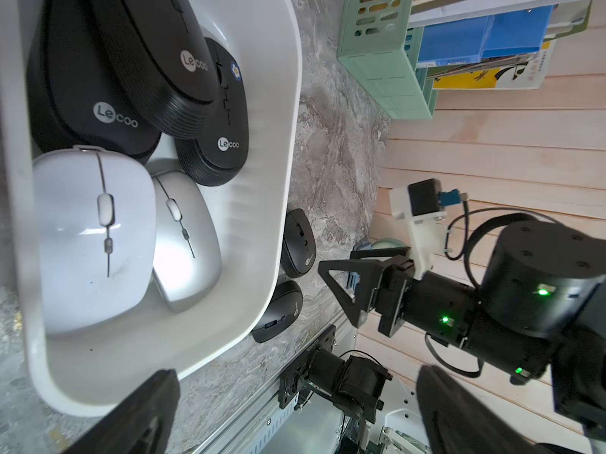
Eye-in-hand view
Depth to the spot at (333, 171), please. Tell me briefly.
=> The spot at (333, 171) lies at roughly 42.1 cm from the camera.
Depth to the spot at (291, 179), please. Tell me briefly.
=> The spot at (291, 179) lies at roughly 33.0 cm from the camera.
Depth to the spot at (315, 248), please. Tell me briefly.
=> The spot at (315, 248) lies at roughly 36.1 cm from the camera.
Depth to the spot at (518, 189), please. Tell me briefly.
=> The spot at (518, 189) lies at roughly 55.6 cm from the camera.
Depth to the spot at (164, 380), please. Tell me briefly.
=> The spot at (164, 380) lies at roughly 8.4 cm from the camera.
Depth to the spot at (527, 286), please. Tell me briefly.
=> The spot at (527, 286) lies at roughly 17.3 cm from the camera.
